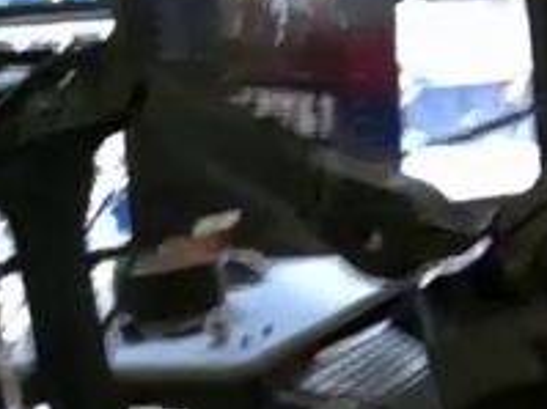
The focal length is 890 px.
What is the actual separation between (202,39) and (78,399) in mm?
441

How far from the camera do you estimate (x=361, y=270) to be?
481 millimetres

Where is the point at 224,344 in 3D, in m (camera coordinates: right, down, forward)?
(-0.050, 0.153, 0.981)

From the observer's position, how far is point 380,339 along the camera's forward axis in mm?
1059

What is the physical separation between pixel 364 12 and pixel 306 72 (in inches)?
7.57

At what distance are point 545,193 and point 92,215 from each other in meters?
0.29

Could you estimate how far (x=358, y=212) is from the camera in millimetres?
483

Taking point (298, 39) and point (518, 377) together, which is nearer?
point (518, 377)

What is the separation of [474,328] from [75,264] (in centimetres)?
28.1

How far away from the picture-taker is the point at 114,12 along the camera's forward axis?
0.82 m

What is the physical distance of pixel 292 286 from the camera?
1.23 m

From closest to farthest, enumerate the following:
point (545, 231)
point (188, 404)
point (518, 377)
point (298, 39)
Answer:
point (518, 377) → point (545, 231) → point (188, 404) → point (298, 39)

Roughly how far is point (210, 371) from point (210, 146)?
1.428ft

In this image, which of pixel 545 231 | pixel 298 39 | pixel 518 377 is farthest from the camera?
pixel 298 39

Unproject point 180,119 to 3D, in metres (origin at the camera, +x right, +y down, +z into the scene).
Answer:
(-0.051, -0.048, 0.541)

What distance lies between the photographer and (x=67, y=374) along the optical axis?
0.59 metres

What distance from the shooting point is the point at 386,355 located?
1.01 metres

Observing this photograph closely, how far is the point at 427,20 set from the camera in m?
3.23

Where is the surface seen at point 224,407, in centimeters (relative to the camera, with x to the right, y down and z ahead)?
(-4.8, 20.9, 91.9)

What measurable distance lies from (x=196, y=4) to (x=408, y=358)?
43.9 centimetres

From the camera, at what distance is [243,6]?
982 millimetres

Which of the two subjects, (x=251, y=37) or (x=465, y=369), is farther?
(x=251, y=37)
